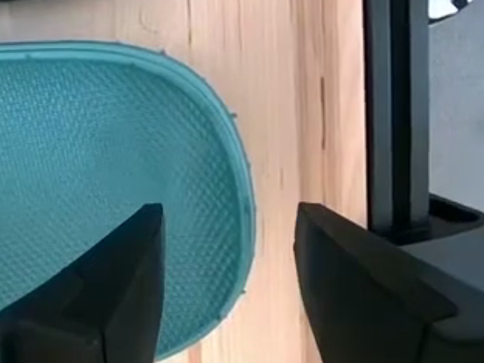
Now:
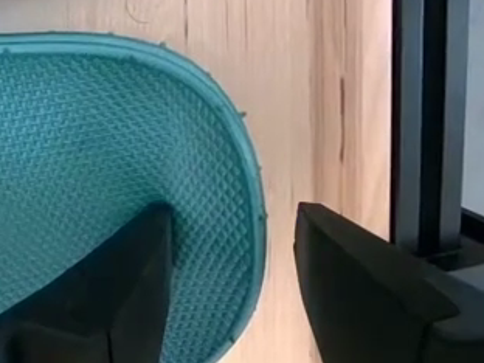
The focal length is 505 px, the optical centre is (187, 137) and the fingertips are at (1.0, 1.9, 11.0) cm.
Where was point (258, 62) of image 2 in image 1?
[249, 65]
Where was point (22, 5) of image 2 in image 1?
[55, 18]
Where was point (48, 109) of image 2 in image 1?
[64, 106]
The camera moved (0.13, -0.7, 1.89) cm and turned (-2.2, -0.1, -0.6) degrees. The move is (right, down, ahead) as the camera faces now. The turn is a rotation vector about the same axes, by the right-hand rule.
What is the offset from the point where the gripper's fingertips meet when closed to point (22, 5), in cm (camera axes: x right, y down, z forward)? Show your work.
Same point in image 1: (55, 18)
Lens distortion: small
Corrected for the turn = (55, 18) rotated by (2.2, 0.1, 0.6) degrees = (56, -4)
Shift in x = 56 - 22 = 34 px
Pixels from centre = 56 - 187 = -131 px
Depth = (focal length * move right - pixels from centre * move ahead) / shift = (505 * 0.13 - (-131) * 1.89) / 34 = (65.65 - (-247.59)) / 34 = 313.24 / 34 = 9.2 cm
Right of the camera = (x - centre x) * depth / focal length = (22 - 187) * 9.2 / 505 = -3.0 cm
Down from the camera = (y - centre y) * depth / focal length = (5 - 137) * 9.2 / 505 = -2.4 cm
Offset = (right, down, depth) - fingertips = (-3.0, -2.4, 9.2) - (1.0, 1.9, 11.0) = (-4.0, -4.3, -1.8) cm
If I closed now, would that point be between the fingertips? no
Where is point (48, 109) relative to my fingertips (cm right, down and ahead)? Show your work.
Same point in image 1: (64, 106)
Lens distortion: small
Corrected for the turn = (64, 106) rotated by (2.2, 0.1, 0.6) degrees = (65, 85)
Shift in y = 85 - 109 = -24 px
Pixels from centre = 85 - 137 = -52 px
Depth = (focal length * move down - pixels from centre * move ahead) / shift = (505 * (-0.7) - (-52) * 1.89) / (-24) = (-353.5 - (-98.28)) / (-24) = -255.22 / (-24) = 10.6 cm
Right of the camera = (x - centre x) * depth / focal length = (48 - 187) * 10.6 / 505 = -2.9 cm
Down from the camera = (y - centre y) * depth / focal length = (109 - 137) * 10.6 / 505 = -0.6 cm
Offset = (right, down, depth) - fingertips = (-2.9, -0.6, 10.6) - (1.0, 1.9, 11.0) = (-3.9, -2.5, -0.4) cm
If I closed now, would that point be between the fingertips? no
